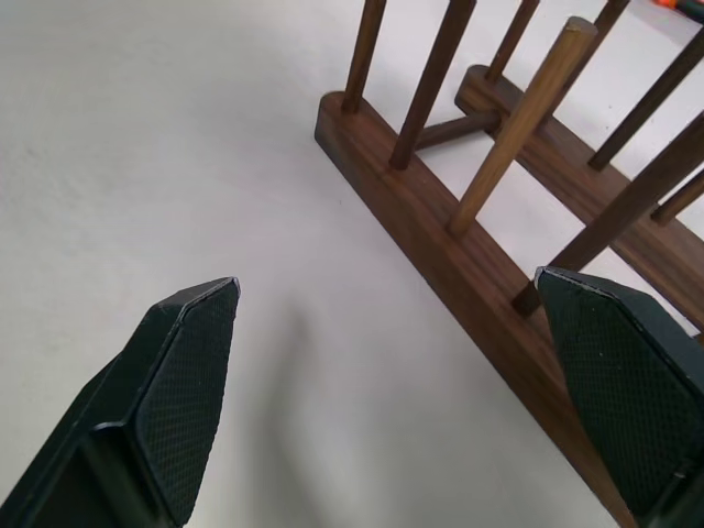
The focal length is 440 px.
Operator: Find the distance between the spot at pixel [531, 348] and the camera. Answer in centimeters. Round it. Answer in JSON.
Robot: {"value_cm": 14}
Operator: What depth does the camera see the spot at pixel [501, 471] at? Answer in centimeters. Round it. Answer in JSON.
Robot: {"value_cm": 13}
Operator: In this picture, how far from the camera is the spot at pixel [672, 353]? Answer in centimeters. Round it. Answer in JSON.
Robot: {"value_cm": 6}
